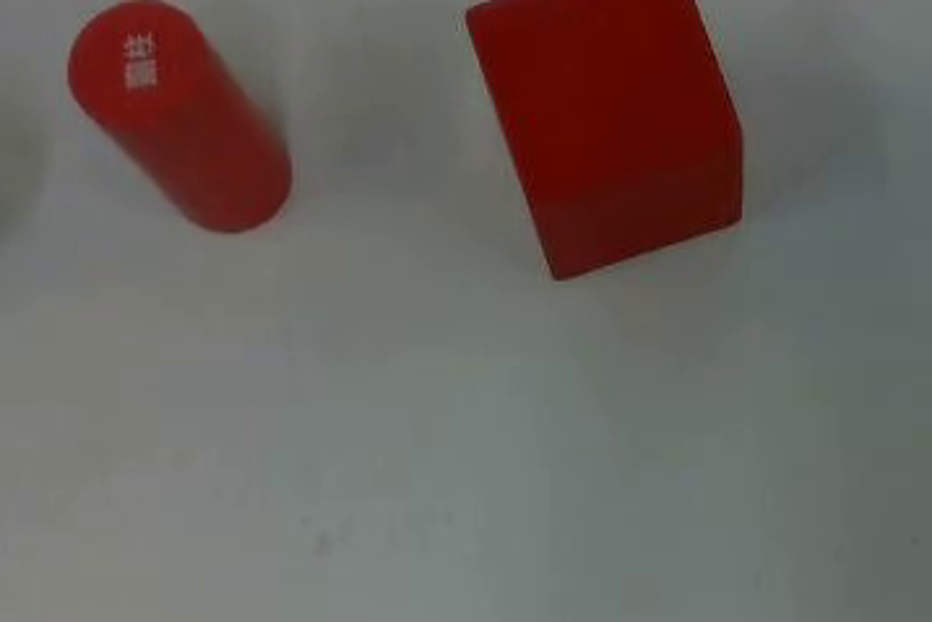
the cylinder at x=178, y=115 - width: 28 mm
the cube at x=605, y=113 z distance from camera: 336 mm
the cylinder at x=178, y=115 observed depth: 332 mm
